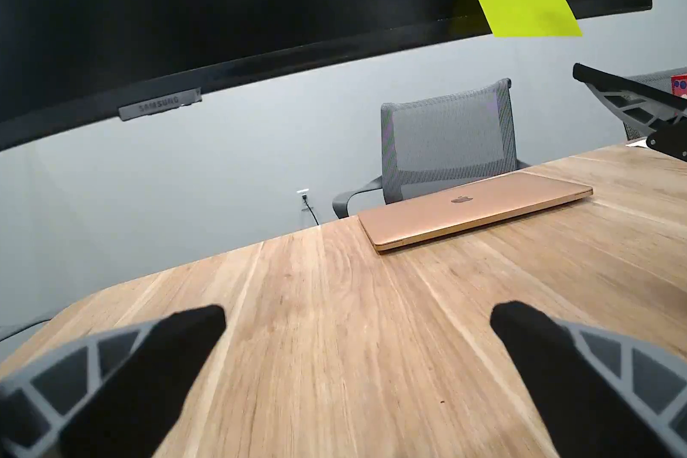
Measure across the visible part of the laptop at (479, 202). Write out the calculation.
True size ≈ 30.7 cm
Endpoints: (366, 233), (563, 181)
Apparent size = sqrt((563 - 366)^2 + (233 - 181)^2) = 204 px
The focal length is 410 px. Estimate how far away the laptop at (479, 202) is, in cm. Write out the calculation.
Depth = focal length * true size / apparent size = 410 * 30.7 / 204 = 61.7 cm
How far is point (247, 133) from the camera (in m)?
2.405
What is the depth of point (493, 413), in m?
0.228
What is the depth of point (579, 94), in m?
2.638
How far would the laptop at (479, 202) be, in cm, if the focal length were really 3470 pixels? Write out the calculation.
Depth = focal length * true size / apparent size = 3470 * 30.7 / 204 = 522.2 cm
